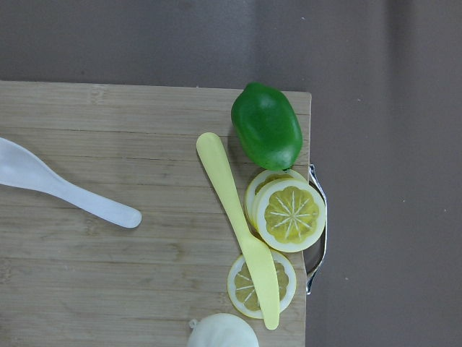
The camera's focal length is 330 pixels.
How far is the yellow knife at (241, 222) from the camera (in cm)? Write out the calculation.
Real size: about 16.8 cm
Endpoints: (206, 132), (279, 317)
Apparent size = sqrt((279 - 206)^2 + (317 - 132)^2) = 199 px
Distance = focal length * real size / apparent size = 330 * 16.8 / 199 = 27.9 cm
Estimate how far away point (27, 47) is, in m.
0.306
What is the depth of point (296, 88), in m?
0.310
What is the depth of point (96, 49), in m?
0.307
